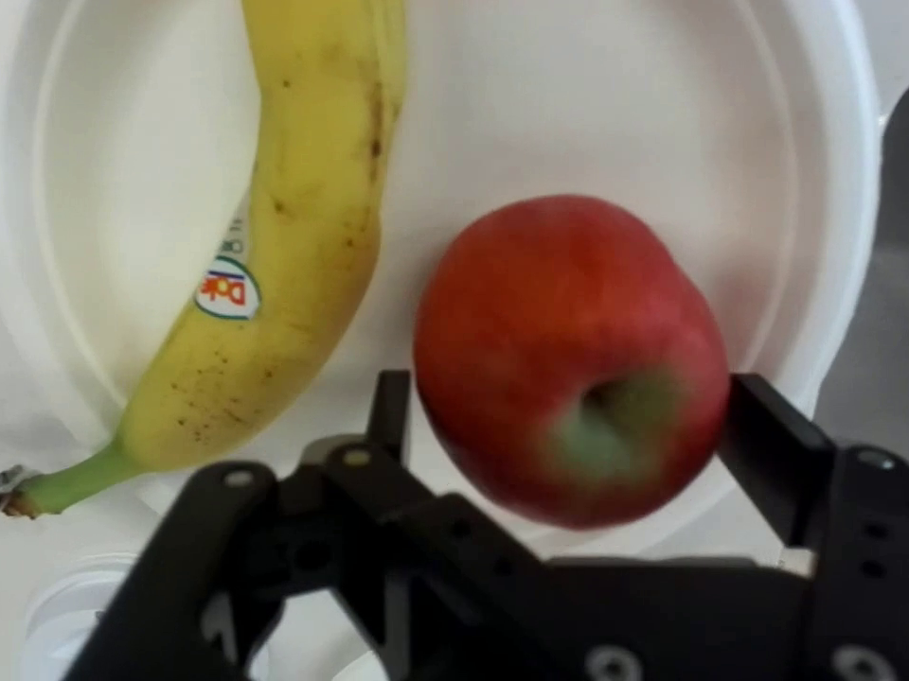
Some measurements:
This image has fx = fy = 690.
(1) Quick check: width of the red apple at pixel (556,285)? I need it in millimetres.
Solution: About 62 millimetres, judging by the image.
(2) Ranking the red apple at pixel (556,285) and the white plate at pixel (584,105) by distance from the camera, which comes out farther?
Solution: the white plate
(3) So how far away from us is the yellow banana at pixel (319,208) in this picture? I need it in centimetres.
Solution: 15.7 centimetres or so.
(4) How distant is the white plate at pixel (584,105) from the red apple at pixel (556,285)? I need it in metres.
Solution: Estimated: 0.060 metres.
